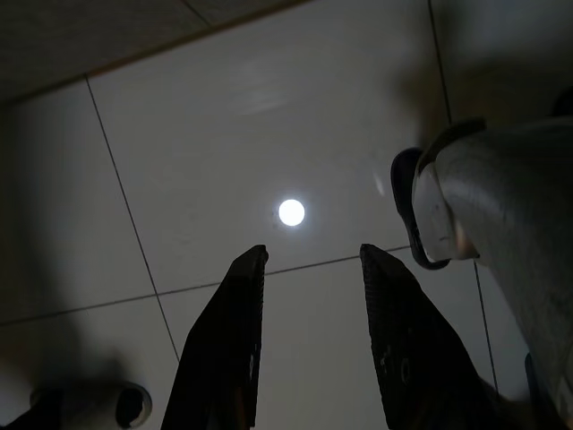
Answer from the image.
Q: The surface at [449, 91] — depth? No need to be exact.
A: About 21 in.
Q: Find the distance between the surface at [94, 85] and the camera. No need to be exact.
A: About 25 in.
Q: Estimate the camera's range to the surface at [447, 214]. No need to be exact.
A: About 9 in.
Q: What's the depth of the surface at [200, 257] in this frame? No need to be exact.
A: About 27 in.
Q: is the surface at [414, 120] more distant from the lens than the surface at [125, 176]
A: No.
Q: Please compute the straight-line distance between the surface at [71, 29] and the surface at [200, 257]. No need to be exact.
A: About 16 in.
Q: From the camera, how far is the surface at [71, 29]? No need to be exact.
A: About 17 in.
